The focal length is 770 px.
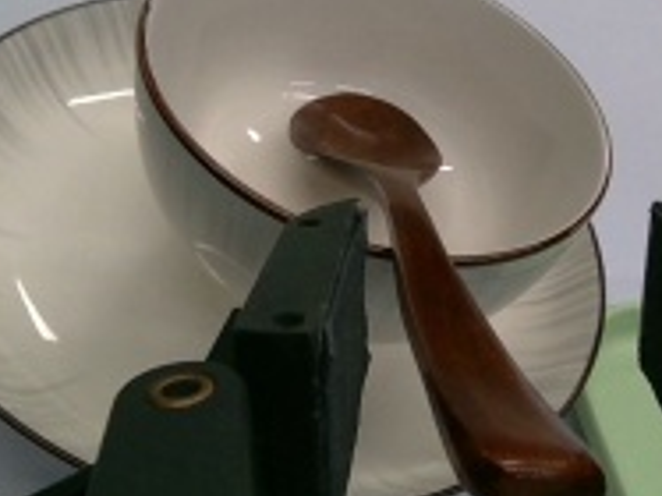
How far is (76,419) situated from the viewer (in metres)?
0.178

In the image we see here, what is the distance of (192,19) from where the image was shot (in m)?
0.198

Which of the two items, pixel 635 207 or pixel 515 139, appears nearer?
pixel 515 139

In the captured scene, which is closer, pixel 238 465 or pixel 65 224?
pixel 238 465

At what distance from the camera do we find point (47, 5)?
0.297 m

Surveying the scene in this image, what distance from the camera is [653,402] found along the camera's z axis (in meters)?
0.226

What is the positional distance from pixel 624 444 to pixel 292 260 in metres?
0.161

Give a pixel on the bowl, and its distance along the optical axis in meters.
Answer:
(433,44), 0.226 meters

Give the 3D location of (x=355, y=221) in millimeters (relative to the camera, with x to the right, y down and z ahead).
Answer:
(4, -4, 104)

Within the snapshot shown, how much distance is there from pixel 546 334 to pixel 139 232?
0.390ft

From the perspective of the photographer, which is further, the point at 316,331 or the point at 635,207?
the point at 635,207

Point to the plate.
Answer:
(15, 253)

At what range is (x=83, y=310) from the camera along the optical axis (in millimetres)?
206

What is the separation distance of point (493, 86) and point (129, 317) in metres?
0.119

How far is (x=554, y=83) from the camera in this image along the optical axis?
206 millimetres

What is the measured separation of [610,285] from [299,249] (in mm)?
197

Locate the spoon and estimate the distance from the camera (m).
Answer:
[444, 310], 0.093 m

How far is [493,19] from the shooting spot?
0.218 m

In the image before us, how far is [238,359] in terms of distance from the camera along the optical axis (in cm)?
7.8

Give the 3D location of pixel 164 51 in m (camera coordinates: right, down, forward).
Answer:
(-0.038, -0.046, 0.187)
